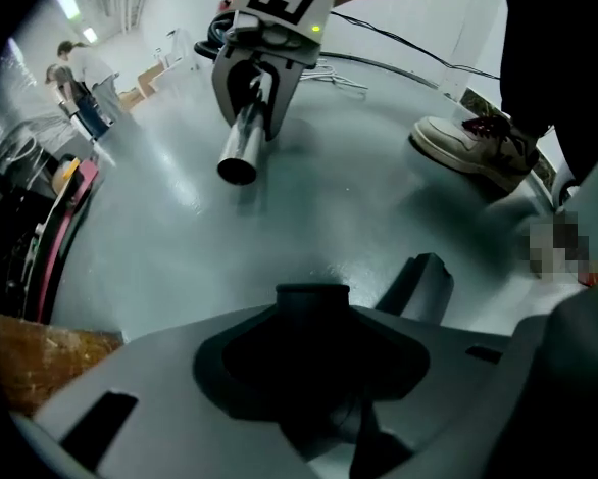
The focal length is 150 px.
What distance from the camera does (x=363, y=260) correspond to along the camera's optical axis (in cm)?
13.5

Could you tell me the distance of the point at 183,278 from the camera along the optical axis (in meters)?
0.14

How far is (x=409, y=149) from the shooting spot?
0.641ft

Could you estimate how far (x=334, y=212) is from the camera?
15.6 centimetres

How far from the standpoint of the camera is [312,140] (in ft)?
0.68

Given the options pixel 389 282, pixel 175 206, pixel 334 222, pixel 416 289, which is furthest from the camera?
pixel 175 206

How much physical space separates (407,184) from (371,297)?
0.505 ft

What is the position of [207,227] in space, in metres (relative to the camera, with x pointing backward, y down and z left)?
(-0.158, -0.013, 0.101)

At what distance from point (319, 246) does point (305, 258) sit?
0.02 metres

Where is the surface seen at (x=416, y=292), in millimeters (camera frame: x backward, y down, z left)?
(-101, 44, -93)

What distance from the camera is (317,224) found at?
0.500ft

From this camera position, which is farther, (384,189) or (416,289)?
(384,189)

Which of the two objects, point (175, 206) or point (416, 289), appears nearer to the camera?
point (416, 289)

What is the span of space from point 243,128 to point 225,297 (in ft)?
0.53

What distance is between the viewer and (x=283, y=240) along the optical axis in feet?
0.48

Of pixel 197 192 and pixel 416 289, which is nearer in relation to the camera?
pixel 416 289

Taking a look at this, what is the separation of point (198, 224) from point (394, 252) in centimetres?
21.2

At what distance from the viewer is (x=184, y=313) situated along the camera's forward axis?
12.4 cm

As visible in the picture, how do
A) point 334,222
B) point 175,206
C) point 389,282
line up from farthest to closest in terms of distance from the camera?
point 175,206 > point 334,222 > point 389,282

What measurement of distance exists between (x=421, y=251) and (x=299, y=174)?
0.17 meters

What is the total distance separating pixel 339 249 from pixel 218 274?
116 mm

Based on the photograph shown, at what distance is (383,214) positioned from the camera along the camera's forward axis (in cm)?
15.3

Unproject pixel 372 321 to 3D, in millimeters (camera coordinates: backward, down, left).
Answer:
(-66, 41, -36)
